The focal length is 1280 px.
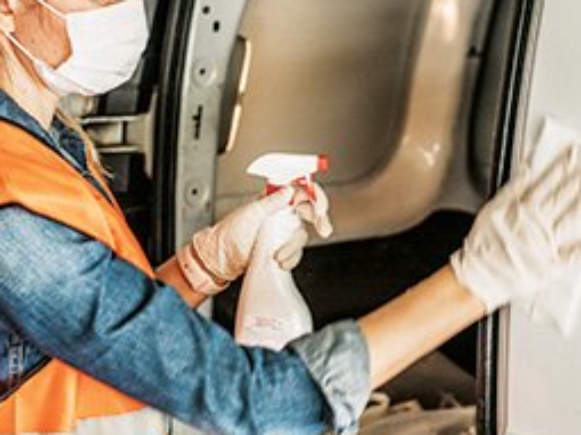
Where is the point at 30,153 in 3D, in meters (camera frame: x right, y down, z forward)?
(-0.34, -0.08, 1.71)

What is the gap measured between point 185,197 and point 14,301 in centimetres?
126

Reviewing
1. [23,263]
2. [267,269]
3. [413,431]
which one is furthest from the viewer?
[413,431]

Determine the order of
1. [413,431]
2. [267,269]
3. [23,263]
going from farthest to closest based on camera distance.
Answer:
1. [413,431]
2. [267,269]
3. [23,263]

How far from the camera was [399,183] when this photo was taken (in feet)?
9.99

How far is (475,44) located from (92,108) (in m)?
0.88

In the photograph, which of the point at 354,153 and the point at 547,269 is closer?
the point at 547,269

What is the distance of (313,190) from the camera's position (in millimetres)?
2036

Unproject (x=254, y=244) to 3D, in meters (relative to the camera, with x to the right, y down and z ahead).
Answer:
(-0.06, 0.04, 2.07)

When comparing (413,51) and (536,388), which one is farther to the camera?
(413,51)

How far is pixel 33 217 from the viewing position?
160 cm

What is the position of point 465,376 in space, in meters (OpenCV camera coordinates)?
(0.42, 0.38, 3.03)

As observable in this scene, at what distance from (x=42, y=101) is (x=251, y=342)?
481 millimetres

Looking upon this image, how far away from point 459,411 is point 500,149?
3.82 ft

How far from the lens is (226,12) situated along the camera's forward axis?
286cm

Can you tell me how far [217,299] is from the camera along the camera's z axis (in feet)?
10.0

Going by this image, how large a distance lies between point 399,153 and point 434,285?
1335mm

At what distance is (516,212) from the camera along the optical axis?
1.69m

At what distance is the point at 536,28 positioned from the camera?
69.7 inches

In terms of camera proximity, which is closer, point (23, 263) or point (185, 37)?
point (23, 263)

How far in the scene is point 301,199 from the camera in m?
2.03

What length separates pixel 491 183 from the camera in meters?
1.80

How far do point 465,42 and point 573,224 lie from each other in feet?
4.44
